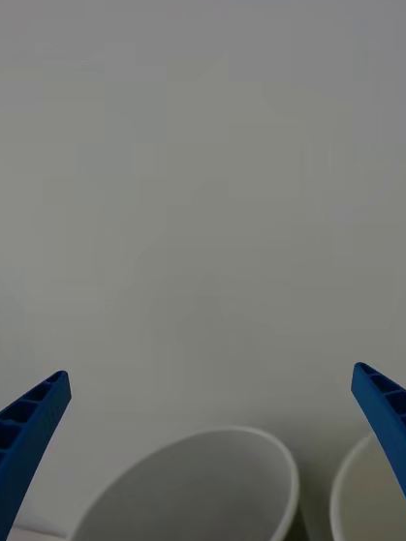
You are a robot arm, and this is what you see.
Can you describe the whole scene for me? Two blue gripper fingers come in from the left and right edges. Two pale, round-rimmed objects that look like cups or bowls are cut off along the bottom. The rest is blank grey background.
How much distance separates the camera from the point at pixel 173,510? 39.5 cm
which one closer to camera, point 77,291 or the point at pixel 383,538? the point at pixel 383,538
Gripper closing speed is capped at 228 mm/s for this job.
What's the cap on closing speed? 228 mm/s
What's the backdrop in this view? A plain, pale grey surface with no markings fills most of the frame.
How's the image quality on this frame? It's dim and soft, with the pale rims at the bottom out of focus.
